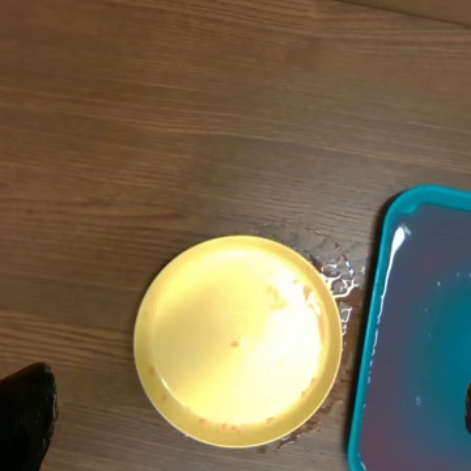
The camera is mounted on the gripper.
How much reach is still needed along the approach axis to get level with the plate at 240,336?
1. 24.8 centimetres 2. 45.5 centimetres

1

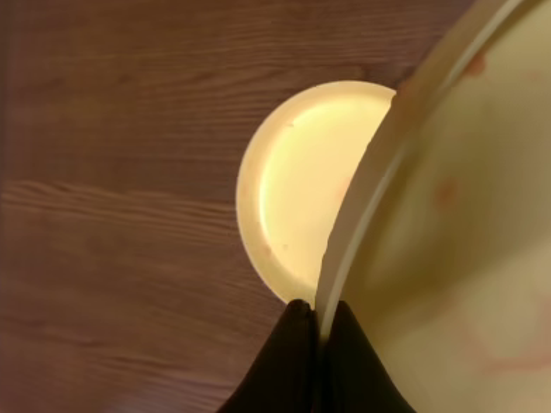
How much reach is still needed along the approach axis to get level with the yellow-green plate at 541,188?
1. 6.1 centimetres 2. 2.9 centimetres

2

